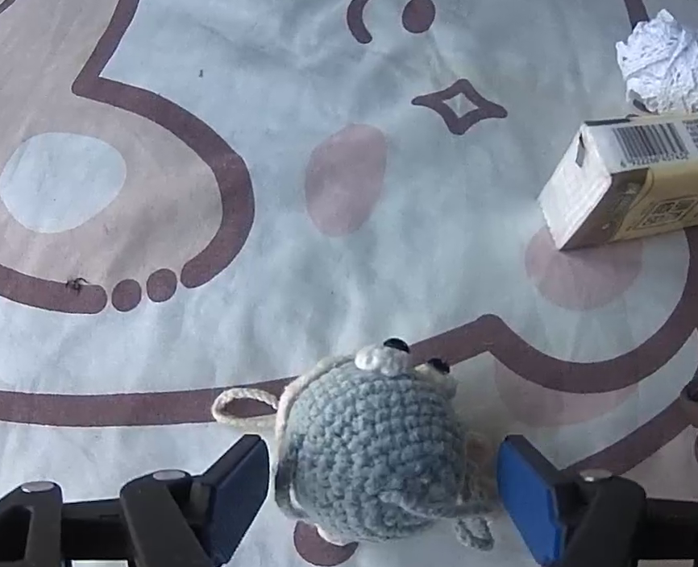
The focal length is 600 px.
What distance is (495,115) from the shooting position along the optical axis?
23.2 centimetres

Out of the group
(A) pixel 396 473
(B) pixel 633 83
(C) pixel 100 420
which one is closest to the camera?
(A) pixel 396 473

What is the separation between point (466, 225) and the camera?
0.218 metres

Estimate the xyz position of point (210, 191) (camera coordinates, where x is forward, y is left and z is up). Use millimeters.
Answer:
(222, 53, 35)

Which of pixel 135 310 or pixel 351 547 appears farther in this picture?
pixel 135 310

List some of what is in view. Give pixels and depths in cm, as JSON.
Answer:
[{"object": "bear-print cloth", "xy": [193, 60], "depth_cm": 24.4}, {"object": "blue-grey crochet toy", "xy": [371, 447], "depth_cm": 13.3}]

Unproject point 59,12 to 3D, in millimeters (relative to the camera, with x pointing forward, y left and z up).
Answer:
(260, 150, 140)

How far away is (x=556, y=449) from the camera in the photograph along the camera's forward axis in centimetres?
19.3

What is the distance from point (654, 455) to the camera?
7.51 inches

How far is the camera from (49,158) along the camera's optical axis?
0.760ft

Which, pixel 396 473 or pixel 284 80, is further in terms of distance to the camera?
pixel 284 80

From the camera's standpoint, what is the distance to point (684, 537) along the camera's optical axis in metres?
0.082

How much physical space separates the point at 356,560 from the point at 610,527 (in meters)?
0.123

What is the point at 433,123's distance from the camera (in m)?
0.230

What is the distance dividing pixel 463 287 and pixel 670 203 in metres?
0.080

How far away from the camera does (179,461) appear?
7.59 inches

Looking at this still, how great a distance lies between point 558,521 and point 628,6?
0.269 metres

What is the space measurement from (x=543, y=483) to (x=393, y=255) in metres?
0.122
